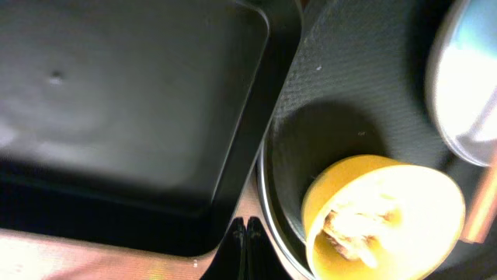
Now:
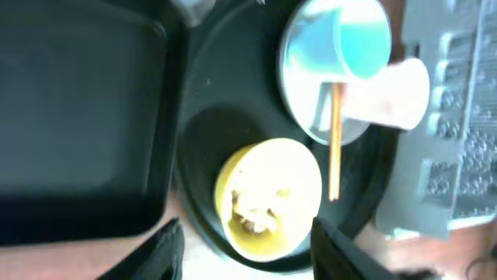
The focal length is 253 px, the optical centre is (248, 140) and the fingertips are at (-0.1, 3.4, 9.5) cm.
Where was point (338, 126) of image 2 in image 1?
out of view
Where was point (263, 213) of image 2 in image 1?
[361, 241]
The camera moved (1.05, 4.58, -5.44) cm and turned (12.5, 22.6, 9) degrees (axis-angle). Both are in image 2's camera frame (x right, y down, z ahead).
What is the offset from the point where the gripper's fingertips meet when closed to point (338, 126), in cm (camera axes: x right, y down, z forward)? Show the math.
Match in image 1: out of view, so can't triangulate
Estimated depth ≈ 32.2 cm
Right of the camera = (x - centre x) × depth / focal length = (338 - 248) × 32.2 / 253 = 11.5 cm
Down from the camera = (y - centre y) × depth / focal length = (126 - 140) × 32.2 / 253 = -1.8 cm
Offset = (right, down, depth) - fingertips = (11.5, -1.8, 32.2) - (-0.1, 3.4, 9.5) = (11.6, -5.2, 22.7) cm
Is that point where the fingertips would close? no
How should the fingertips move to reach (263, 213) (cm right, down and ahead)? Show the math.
Match in image 1: (361, 241)
Lens distortion: small
With the camera's turn undone = (361, 241) rotated by (-12.5, -22.6, -9) degrees = (279, 285)
Shift in y = 285 - 213 = 72 px
Pixels from centre = 285 - 140 = 145 px
Depth = (focal length × move down - pixels from centre × move ahead) / shift = (253 × 4.58 - 145 × (-5.44)) / 72 = (1158.74 - (-788.8)) / 72 = 1947.54 / 72 = 27.0 cm
Right of the camera = (x - centre x) × depth / focal length = (263 - 248) × 27.0 / 253 = 1.6 cm
Down from the camera = (y - centre y) × depth / focal length = (213 - 140) × 27.0 / 253 = 7.8 cm
Offset = (right, down, depth) - fingertips = (1.6, 7.8, 27.0) - (-0.1, 3.4, 9.5) = (1.7, 4.4, 17.5) cm
Is that point where the fingertips would close? no
